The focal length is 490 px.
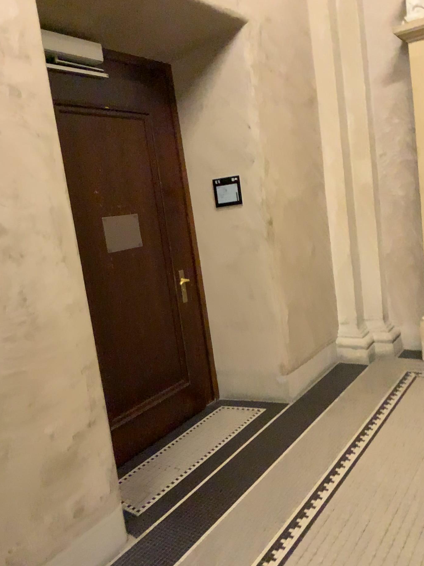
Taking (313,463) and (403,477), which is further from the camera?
(313,463)

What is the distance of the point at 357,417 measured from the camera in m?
3.27

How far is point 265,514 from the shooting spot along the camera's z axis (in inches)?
93.2

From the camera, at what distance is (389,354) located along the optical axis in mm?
4383

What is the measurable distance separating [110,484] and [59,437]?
1.32 feet

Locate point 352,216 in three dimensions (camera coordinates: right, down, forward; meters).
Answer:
(1.23, -0.59, 4.31)

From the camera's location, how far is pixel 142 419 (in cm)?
319

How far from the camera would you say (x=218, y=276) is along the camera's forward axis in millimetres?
3699

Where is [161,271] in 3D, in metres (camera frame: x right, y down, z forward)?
(-0.35, -0.08, 3.42)

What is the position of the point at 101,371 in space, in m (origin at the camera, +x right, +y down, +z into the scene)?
(-0.66, 0.52, 2.92)

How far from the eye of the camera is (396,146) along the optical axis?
4.17 m

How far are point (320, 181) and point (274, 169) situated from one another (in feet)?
2.58

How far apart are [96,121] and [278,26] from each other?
5.56ft

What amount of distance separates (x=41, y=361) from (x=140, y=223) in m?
1.49

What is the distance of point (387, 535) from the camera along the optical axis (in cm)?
212

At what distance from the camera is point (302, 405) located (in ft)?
11.7

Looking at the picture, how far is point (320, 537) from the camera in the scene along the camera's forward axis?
7.12 ft

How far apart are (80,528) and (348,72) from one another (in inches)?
153

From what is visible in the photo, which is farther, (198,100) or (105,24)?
(198,100)

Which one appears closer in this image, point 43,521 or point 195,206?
point 43,521

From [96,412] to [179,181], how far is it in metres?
1.98

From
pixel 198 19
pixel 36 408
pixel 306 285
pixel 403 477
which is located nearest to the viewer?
pixel 36 408

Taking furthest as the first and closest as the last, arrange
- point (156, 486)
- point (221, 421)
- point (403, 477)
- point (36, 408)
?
point (221, 421)
point (156, 486)
point (403, 477)
point (36, 408)
